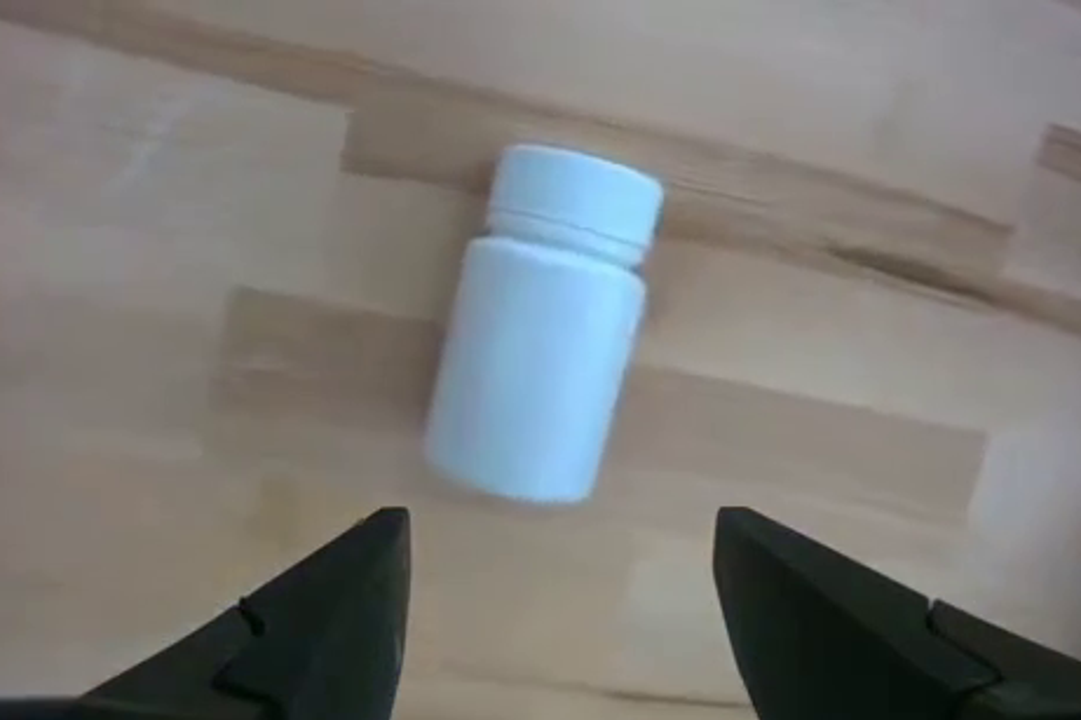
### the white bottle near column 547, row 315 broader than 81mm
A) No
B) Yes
A

